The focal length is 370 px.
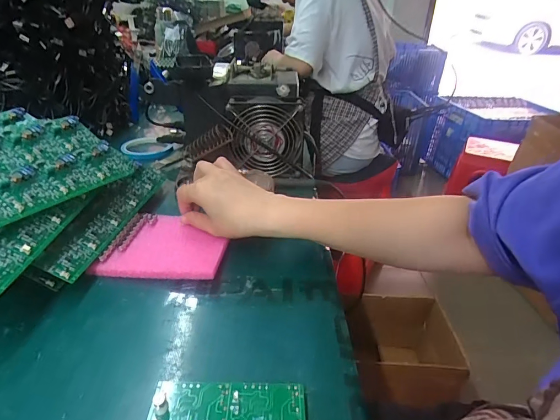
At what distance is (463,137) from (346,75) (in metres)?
1.27

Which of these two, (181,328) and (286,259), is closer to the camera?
(181,328)

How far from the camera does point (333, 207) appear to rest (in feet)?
1.34

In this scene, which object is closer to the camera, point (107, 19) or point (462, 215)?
point (462, 215)

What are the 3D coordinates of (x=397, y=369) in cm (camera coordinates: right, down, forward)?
(27.1, 36.7, 84.3)

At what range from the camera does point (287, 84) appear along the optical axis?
57.5cm

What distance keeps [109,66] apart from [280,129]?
1.265ft

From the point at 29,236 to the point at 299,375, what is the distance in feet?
0.91

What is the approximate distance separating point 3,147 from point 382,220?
40.1 cm

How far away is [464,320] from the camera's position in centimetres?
122.5

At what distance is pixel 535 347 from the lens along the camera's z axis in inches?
47.80

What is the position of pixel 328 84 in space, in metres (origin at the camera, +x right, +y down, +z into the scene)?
(0.144, -0.369, 1.079)

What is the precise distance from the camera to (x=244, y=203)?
1.302 ft

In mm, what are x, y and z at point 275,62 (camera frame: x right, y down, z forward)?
(-13, -454, 1124)

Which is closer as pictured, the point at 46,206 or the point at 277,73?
the point at 46,206

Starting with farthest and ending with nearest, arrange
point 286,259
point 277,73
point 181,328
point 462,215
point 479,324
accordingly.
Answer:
point 479,324
point 277,73
point 286,259
point 462,215
point 181,328

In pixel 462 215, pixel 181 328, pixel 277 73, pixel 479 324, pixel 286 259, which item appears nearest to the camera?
pixel 181 328

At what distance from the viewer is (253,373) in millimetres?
292

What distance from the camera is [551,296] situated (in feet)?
0.96

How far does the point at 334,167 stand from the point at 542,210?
869 millimetres

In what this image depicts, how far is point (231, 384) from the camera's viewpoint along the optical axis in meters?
0.28

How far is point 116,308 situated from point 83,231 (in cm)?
10.2

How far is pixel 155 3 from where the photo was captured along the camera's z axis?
164.4cm
